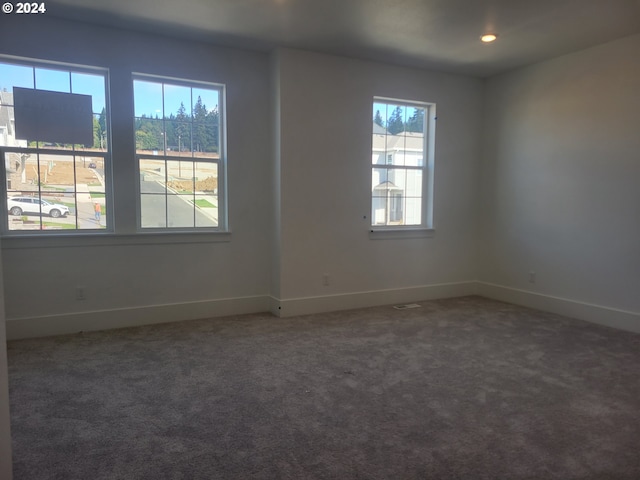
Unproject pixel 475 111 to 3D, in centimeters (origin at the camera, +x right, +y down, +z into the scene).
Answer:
(207, -171, 551)

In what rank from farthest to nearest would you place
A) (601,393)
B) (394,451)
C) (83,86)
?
(83,86) → (601,393) → (394,451)

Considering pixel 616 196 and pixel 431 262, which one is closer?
pixel 616 196

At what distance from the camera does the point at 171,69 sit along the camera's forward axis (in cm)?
412

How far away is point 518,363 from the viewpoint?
324 cm

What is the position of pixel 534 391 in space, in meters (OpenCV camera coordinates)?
(1.43, 1.01, 2.75)

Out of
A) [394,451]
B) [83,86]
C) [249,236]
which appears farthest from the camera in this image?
[249,236]

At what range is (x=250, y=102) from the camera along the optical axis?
4.49 meters

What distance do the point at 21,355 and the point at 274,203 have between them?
263 cm

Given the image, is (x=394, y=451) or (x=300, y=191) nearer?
(x=394, y=451)

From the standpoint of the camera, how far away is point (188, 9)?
11.3 feet

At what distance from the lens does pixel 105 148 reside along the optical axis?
3.96 m

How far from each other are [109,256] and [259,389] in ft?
7.27

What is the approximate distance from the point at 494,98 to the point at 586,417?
13.8ft

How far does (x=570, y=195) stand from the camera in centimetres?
455

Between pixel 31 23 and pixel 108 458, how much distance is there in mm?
3615

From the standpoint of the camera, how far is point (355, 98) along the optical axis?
4.75 m

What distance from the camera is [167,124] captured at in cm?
422

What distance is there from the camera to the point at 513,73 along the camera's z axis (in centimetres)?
511

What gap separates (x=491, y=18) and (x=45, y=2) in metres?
3.72

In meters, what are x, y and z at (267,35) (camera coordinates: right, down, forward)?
(-0.51, -1.97, 3.99)

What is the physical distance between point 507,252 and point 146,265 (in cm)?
431

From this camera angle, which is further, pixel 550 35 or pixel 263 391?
pixel 550 35
